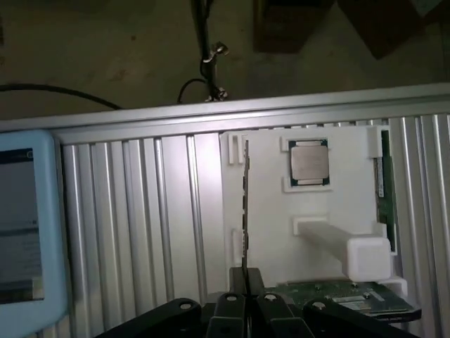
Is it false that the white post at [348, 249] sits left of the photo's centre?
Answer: Yes.
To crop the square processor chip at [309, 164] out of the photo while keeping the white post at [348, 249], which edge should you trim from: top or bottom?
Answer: Top.
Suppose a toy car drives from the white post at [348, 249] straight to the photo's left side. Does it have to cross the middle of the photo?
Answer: Yes.
